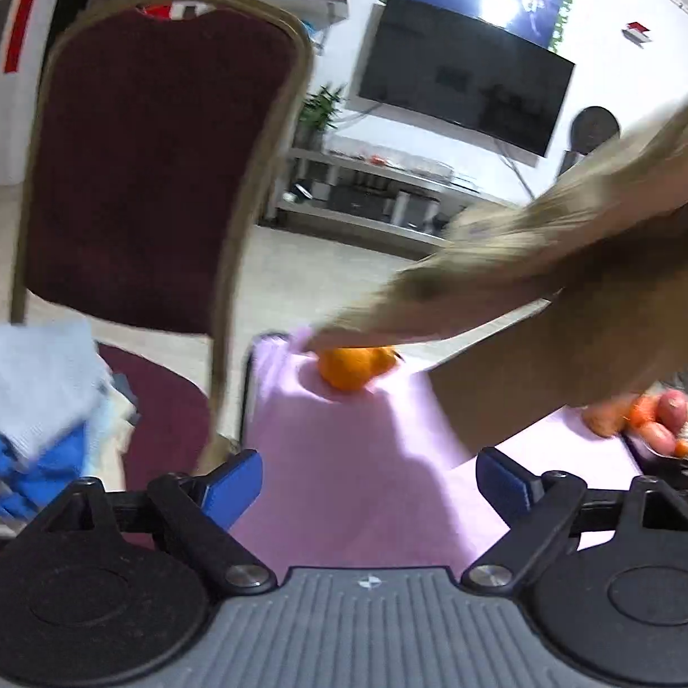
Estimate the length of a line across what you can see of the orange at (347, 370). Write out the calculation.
Physical span ≈ 10.5 cm
Edge pixels: (319, 372), (392, 368)
Span in the image = √((392 − 319)² + (372 − 368)²) = 73 px
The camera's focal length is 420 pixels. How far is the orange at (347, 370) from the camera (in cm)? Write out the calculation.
Depth = focal length × physical span ÷ span in the image = 420 × 10.5 ÷ 73 = 60.4 cm
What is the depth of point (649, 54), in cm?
178.8
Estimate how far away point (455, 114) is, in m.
2.153
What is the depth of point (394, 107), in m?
2.169
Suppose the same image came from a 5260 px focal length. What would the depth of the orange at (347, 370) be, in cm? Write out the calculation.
Depth = focal length × physical span ÷ span in the image = 5260 × 10.5 ÷ 73 = 756.6 cm
